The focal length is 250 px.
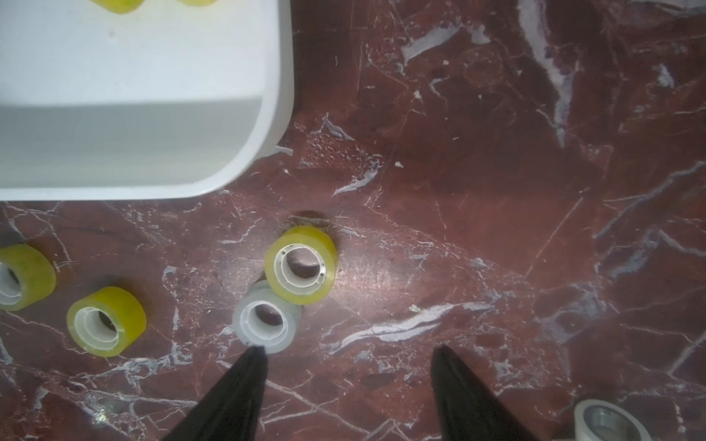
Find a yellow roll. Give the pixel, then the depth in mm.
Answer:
(301, 265), 185 mm

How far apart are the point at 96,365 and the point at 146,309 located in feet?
0.275

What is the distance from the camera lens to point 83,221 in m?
0.188

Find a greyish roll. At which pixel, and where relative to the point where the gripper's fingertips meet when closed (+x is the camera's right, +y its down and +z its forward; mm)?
(265,321), offset (-66, 27, 103)

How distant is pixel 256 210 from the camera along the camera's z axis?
0.581 feet

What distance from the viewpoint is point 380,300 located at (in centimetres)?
18.8

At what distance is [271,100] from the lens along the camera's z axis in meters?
0.096

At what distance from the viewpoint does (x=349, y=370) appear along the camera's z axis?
0.205 m

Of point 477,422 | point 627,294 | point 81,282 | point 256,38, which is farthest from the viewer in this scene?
point 81,282

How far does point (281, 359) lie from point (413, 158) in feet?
0.598

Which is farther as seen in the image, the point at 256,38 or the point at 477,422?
the point at 256,38

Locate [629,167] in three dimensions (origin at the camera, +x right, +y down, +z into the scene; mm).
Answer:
(176, -29, 154)

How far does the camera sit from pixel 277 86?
9.5cm

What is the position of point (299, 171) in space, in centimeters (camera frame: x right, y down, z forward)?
(-3.2, -2.9, 16.8)

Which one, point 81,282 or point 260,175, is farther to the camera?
point 81,282

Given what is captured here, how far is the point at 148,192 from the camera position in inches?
4.20

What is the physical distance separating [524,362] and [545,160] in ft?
0.475

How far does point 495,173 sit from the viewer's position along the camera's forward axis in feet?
0.525
